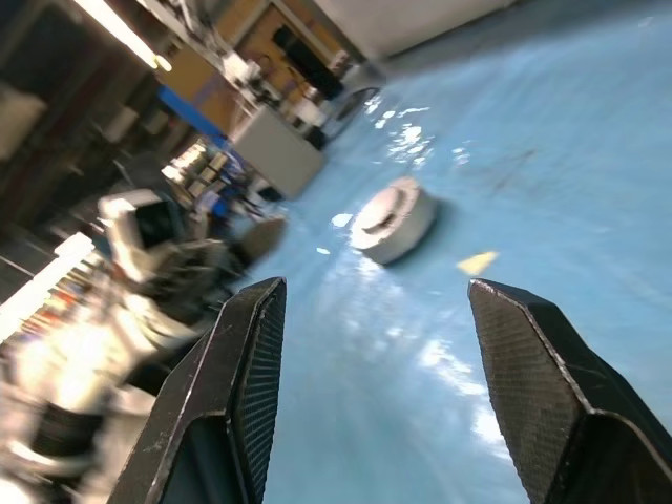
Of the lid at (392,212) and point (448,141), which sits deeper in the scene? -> Point (448,141), I'd say.
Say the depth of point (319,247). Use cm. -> It's about 59.4 centimetres away.
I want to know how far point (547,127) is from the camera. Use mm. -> Close to 371 millimetres.
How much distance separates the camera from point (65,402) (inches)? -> It's roughly 13.9 inches from the lens.
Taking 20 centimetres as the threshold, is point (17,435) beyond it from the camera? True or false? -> true
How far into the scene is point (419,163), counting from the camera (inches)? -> 20.6 inches.
